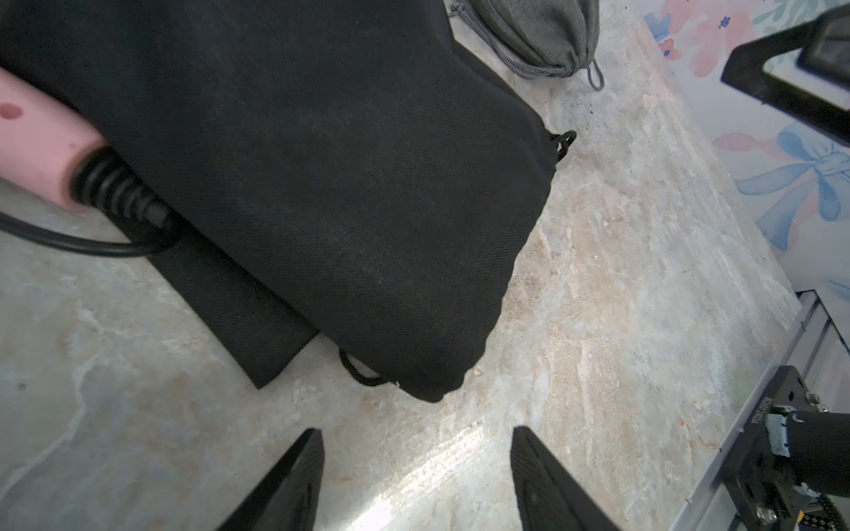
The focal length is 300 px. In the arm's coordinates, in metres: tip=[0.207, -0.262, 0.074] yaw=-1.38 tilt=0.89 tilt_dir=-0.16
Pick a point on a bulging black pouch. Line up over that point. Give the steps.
Bulging black pouch: pixel (322, 184)
Spot straight below the gripper: (369, 420)
Error right in the picture ≈ -0.038 m
Error up in the picture ≈ 0.083 m
Picture right, in the arm's axes = (cos(yaw), sin(yaw)) = (cos(-1.38), sin(-1.38)) = (0.190, -0.982)
Picture up, in the arm's axes = (-sin(yaw), cos(yaw)) = (0.982, 0.190)
Move = error right × picture right + error up × picture up = -0.038 × (0.190, -0.982) + 0.083 × (0.982, 0.190) = (0.074, 0.053) m
New position = tip + move = (0.207, -0.262) + (0.074, 0.053) = (0.281, -0.209) m
Length of the move = √(0.074² + 0.053²) = 0.091 m
Lined up before moving (within 0.02 m)? 0.091 ≥ 0.02, so no
